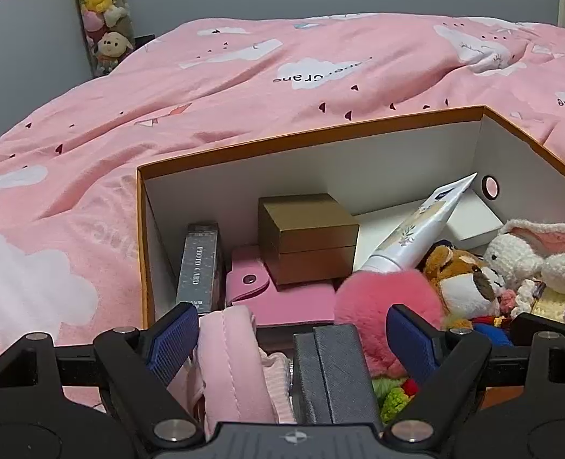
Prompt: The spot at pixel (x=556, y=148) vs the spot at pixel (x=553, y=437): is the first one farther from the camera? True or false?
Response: true

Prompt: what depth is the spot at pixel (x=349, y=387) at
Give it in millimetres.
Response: 181

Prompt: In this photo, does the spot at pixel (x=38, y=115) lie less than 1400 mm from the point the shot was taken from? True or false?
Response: true

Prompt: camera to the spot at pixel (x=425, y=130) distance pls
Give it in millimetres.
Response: 317

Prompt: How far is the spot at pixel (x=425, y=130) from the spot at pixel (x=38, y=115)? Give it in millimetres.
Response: 620

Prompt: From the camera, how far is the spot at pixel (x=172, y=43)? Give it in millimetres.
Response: 966

